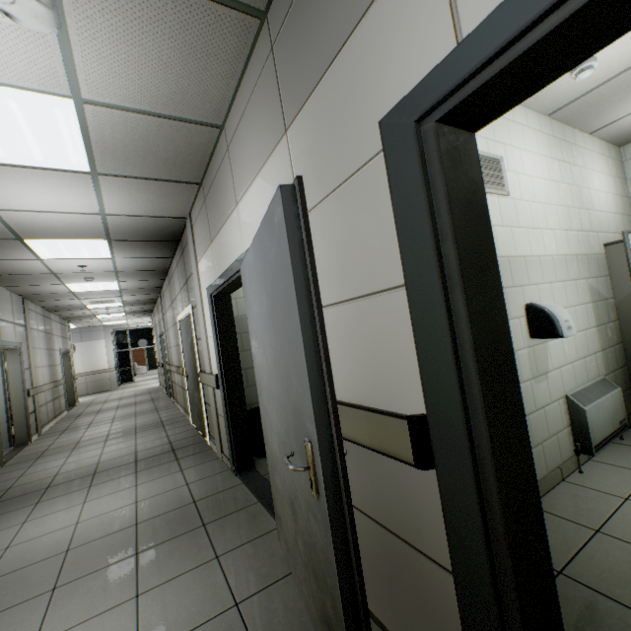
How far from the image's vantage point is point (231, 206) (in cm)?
273

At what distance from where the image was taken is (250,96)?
2.12m

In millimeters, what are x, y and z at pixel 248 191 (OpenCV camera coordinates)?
(-492, -915, 2334)

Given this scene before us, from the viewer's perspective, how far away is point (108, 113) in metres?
2.31

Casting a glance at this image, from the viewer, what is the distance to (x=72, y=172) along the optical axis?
2.96m

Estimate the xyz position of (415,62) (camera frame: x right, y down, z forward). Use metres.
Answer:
(0.31, -0.79, 0.99)

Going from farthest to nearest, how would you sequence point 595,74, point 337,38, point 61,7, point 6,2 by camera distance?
point 595,74
point 61,7
point 6,2
point 337,38

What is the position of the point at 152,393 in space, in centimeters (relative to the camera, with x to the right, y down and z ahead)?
(-630, 303, 1219)

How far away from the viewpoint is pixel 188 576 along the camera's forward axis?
6.91 feet

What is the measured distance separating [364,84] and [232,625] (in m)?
2.66

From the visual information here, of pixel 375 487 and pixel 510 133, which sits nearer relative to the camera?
pixel 375 487

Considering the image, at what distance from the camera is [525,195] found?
2.82 meters

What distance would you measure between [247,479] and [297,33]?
3.68 metres

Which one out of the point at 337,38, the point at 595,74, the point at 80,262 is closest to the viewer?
the point at 337,38

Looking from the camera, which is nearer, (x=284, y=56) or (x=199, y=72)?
(x=284, y=56)

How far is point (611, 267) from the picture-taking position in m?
3.52

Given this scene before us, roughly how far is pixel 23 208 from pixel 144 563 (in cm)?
375

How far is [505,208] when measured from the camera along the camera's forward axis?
103 inches

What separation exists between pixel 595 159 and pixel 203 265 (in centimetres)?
487

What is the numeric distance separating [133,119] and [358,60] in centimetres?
203

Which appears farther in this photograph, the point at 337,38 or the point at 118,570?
the point at 118,570

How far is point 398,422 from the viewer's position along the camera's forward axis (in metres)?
1.16

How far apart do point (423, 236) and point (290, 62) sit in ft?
4.33
